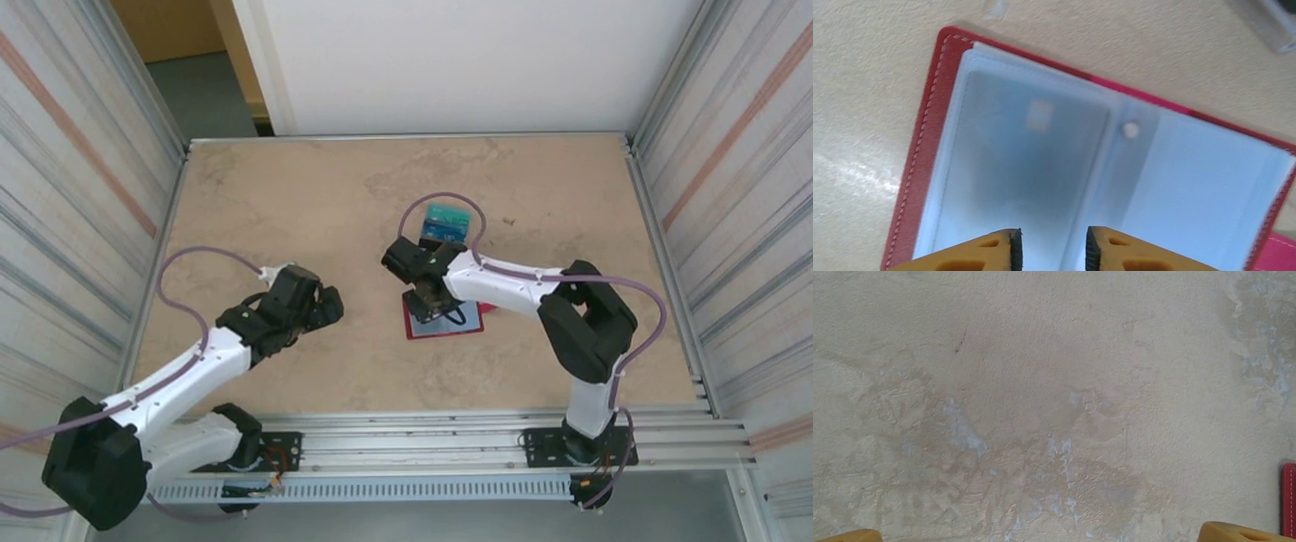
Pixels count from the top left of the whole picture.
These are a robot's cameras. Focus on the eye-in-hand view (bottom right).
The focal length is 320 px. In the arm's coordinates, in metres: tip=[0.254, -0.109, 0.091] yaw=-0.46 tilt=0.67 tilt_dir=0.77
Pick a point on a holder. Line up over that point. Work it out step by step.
Holder: at (1288, 499)
Going straight down, the gripper lands at: (999, 512)
Error right in the image ~ 0.193 m
Error up in the image ~ 0.005 m
Image right, in the arm's axes = (cos(yaw), sin(yaw)) = (cos(-0.46), sin(-0.46)) = (0.896, -0.444)
Image up, in the arm's axes = (-sin(yaw), cos(yaw)) = (0.444, 0.896)
Move = error right * image right + error up * image up = 0.193 * (0.896, -0.444) + 0.005 * (0.444, 0.896) = (0.175, -0.081) m
Goal = tip + move = (0.254, -0.109) + (0.175, -0.081) = (0.429, -0.190) m
Distance to move = sqrt(0.175**2 + (-0.081)**2) = 0.193 m
Lined up already (within 0.02 m)? 0.193 >= 0.02, so no
